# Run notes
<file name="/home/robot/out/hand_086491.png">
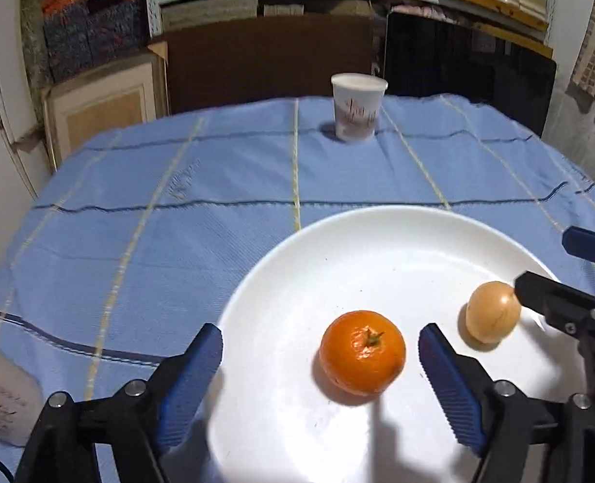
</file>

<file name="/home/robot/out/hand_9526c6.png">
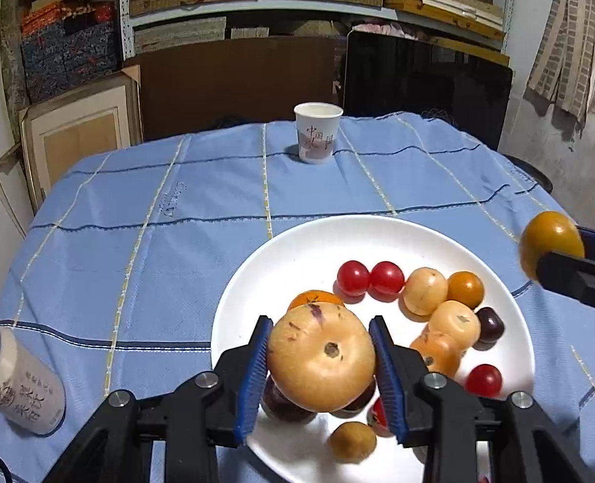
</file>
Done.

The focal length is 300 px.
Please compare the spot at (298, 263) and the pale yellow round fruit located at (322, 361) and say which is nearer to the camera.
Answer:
the pale yellow round fruit located at (322, 361)
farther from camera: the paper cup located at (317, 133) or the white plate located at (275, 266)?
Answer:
the paper cup
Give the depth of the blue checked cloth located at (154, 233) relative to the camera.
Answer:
32.5 cm
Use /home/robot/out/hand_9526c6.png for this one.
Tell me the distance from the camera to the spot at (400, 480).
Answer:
13.5 cm
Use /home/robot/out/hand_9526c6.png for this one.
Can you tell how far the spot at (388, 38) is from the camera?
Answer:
99.0 cm
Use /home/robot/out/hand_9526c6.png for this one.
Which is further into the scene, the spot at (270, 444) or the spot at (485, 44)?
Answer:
the spot at (485, 44)
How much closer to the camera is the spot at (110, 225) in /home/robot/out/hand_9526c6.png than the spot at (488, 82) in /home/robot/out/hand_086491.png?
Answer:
68.0 cm
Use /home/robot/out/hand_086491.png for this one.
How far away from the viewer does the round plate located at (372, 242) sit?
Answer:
21.3 cm
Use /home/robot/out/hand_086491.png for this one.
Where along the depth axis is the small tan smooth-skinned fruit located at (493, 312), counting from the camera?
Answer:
14.9 cm
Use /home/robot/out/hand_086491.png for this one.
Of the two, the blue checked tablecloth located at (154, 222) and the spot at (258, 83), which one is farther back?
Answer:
the spot at (258, 83)
